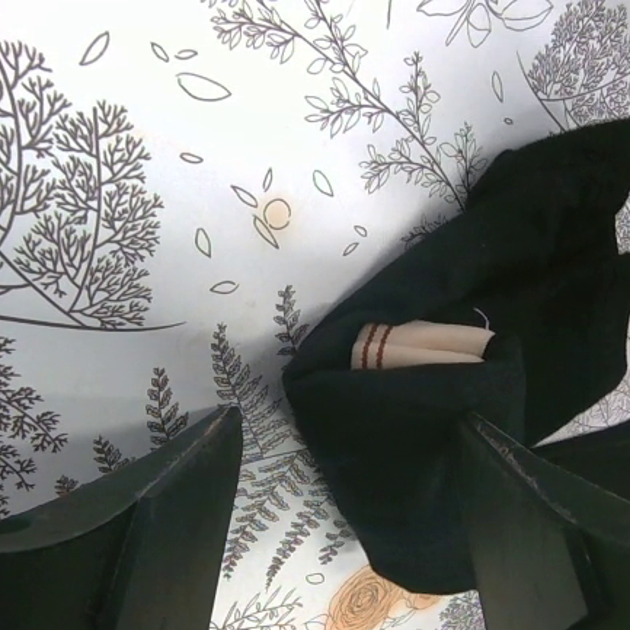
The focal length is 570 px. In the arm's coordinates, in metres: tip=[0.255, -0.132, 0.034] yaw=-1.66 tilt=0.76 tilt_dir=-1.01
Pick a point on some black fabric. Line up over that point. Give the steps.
Black fabric: at (530, 258)
Spot straight below the gripper: (344, 423)
Error right in the picture ≈ 0.072 m
Error up in the picture ≈ 0.032 m
Picture right, in the arm's axes = (cos(yaw), sin(yaw)) = (cos(-1.66), sin(-1.66)) = (-0.089, -0.996)
Picture up, in the arm's axes = (-sin(yaw), cos(yaw)) = (0.996, -0.089)
Move = error right × picture right + error up × picture up = 0.072 × (-0.089, -0.996) + 0.032 × (0.996, -0.089) = (0.025, -0.075) m
Goal = tip + move = (0.255, -0.132) + (0.025, -0.075) = (0.280, -0.207) m
Distance to move = √(0.025² + (-0.075)²) = 0.079 m
Lined up before moving (within 0.02 m)? 0.079 ≥ 0.02, so no
